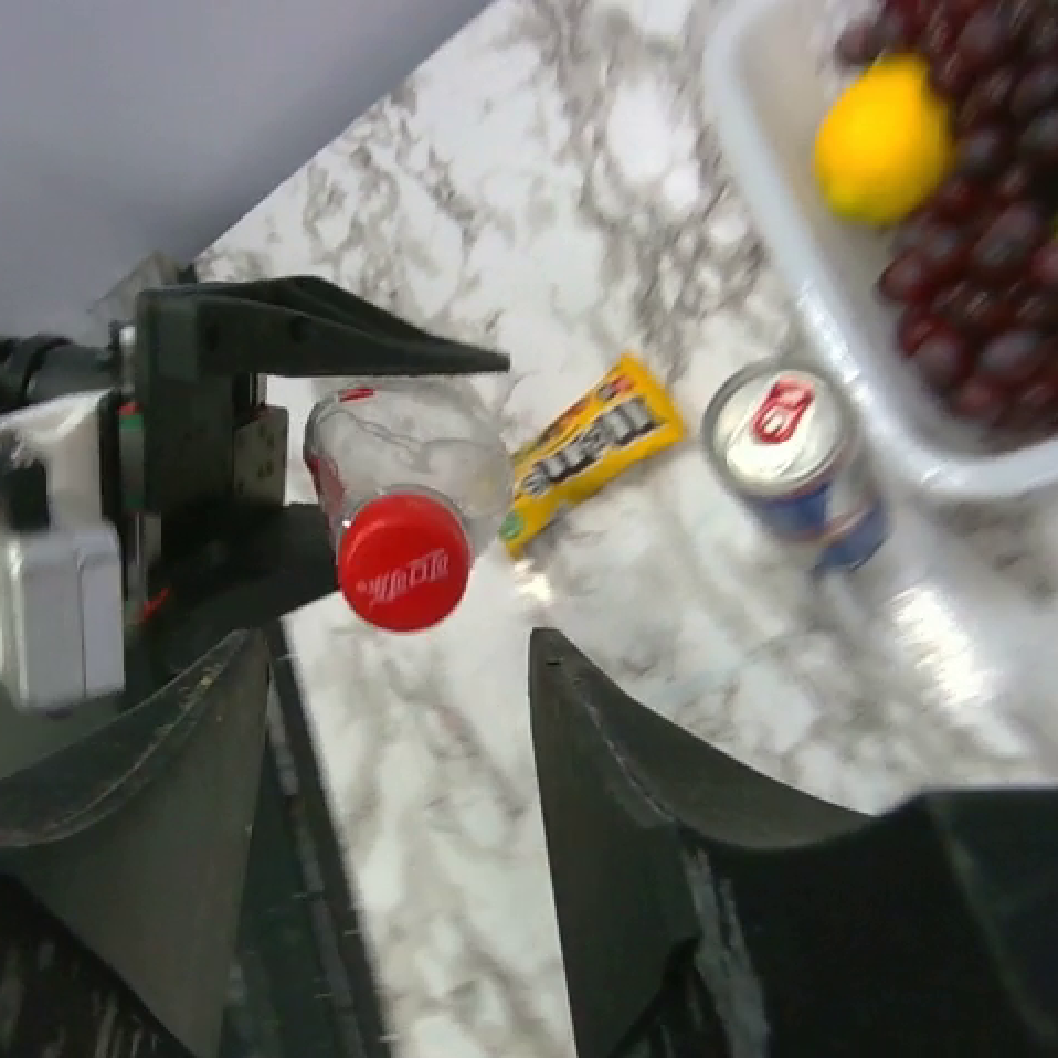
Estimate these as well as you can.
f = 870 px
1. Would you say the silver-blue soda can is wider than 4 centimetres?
Yes
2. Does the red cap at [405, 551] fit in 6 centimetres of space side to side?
Yes
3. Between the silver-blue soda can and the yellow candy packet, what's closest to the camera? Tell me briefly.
Closer: the silver-blue soda can
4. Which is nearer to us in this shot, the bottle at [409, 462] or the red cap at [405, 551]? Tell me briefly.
The red cap is closest.
